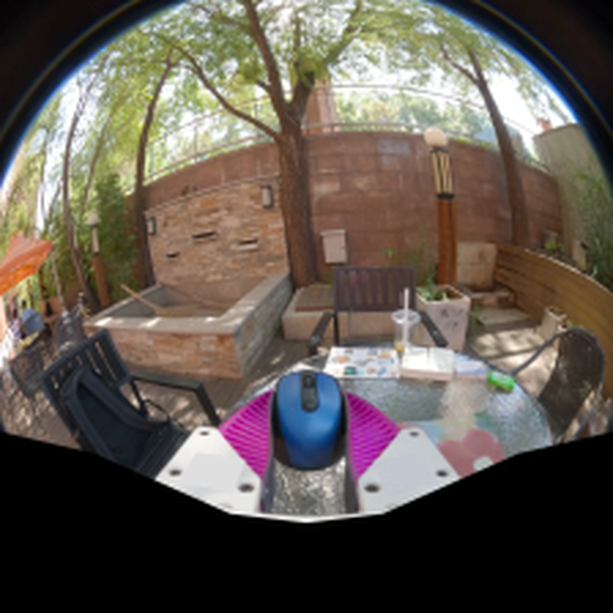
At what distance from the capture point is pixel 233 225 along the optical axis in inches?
127.95

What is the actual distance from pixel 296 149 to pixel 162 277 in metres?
3.139

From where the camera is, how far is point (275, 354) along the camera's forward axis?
7.066ft

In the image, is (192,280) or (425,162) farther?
(192,280)

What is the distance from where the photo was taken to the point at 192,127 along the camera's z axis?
2.899 meters

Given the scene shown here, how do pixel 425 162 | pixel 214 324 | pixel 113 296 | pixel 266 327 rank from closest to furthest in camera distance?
1. pixel 214 324
2. pixel 266 327
3. pixel 425 162
4. pixel 113 296

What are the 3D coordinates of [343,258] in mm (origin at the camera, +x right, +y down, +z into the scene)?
(501, -648, 3227)

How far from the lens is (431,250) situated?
10.292 ft

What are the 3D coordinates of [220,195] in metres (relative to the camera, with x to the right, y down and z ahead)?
(-1.280, -1.627, 3.112)

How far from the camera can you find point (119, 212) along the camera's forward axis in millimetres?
2818

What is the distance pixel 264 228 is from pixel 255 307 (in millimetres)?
1544

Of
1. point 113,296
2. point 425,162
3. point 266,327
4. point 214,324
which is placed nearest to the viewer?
point 214,324

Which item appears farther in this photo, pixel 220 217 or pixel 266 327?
pixel 220 217

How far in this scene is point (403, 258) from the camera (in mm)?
3267

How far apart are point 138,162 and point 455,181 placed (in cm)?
550.0

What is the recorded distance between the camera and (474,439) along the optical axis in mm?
331

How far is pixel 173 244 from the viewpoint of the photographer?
3516 millimetres

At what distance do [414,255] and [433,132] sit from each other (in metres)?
1.924

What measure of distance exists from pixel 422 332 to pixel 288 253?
213.1cm

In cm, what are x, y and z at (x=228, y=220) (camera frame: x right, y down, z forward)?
(-115.0, -125.3, 323.0)

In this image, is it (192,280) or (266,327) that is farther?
(192,280)

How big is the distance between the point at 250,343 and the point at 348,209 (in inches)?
91.57

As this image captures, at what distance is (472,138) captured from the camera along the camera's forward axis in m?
2.308
